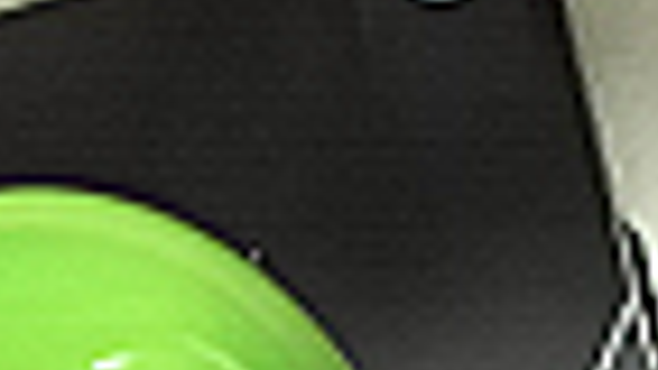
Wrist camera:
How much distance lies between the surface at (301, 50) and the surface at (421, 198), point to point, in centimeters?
10.5 centimeters
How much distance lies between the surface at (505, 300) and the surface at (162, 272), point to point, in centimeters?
28.8 centimeters
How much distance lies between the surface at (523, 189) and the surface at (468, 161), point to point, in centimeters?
3.0 centimeters
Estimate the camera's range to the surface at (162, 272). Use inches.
5.9 inches
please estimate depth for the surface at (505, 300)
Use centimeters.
41.2 centimeters
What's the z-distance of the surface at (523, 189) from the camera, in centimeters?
42.0 centimeters
